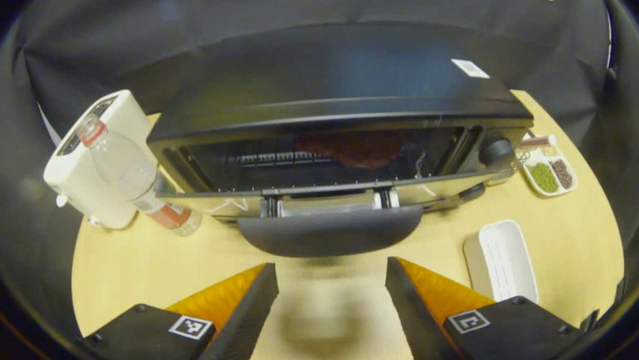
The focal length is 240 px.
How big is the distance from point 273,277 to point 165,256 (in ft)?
0.75

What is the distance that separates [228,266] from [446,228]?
272 mm

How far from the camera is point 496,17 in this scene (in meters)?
0.35

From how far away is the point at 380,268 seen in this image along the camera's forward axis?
0.25 m

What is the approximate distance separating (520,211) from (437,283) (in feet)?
0.93

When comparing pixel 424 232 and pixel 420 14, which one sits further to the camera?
pixel 420 14

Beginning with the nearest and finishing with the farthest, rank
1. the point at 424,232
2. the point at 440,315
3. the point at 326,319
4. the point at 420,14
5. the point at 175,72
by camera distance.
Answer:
the point at 440,315 < the point at 326,319 < the point at 424,232 < the point at 420,14 < the point at 175,72

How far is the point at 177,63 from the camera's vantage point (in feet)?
1.47

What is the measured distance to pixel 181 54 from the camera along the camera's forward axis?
42.7cm

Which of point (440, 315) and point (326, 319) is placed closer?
point (440, 315)

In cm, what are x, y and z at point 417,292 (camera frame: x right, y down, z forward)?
(4.7, 6.4, 9.9)

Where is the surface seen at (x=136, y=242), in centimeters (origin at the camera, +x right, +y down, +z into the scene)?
(-28.1, 11.7, 27.8)

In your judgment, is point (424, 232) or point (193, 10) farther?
point (193, 10)

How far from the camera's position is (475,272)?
0.692ft

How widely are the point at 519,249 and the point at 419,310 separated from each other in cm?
23.1

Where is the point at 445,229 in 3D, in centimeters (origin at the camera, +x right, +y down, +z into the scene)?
(15.7, 7.3, 26.6)

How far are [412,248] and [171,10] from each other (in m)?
0.67

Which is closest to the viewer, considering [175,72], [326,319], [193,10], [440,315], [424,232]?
[440,315]

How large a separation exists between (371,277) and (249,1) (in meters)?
0.58

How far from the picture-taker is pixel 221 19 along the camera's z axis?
1.211 feet

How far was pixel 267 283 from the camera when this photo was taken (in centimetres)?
12.7

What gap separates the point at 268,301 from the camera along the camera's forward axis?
0.413 feet

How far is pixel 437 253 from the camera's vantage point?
24.7cm
